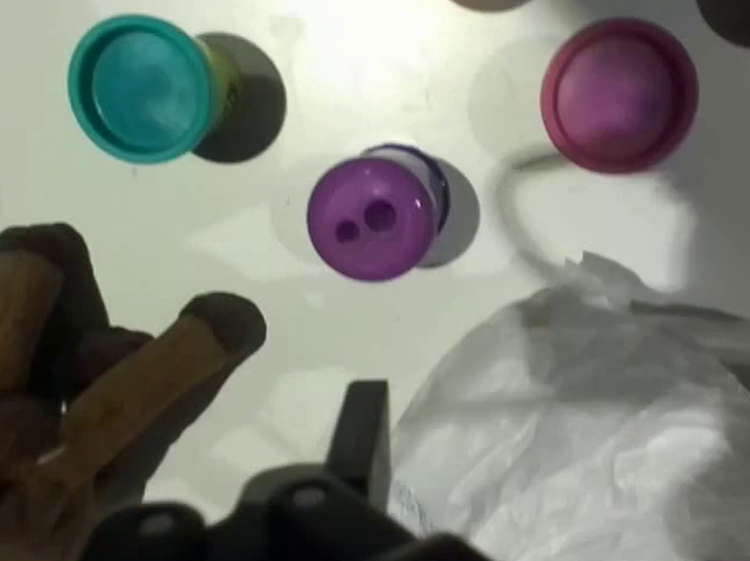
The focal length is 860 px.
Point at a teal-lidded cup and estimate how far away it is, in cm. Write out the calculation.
Position in the image: (152, 82)
Endpoints: (112, 155), (180, 29)
Size in the image = sqrt((180 - 112)^2 + (155 - 29)^2) = 143 px
Actual size: about 4.9 cm
Distance from the camera = focal length * actual size / size in the image = 860 * 4.9 / 143 = 29.5 cm
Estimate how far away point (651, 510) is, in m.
0.365
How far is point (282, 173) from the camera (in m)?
0.351
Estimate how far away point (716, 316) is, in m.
0.347
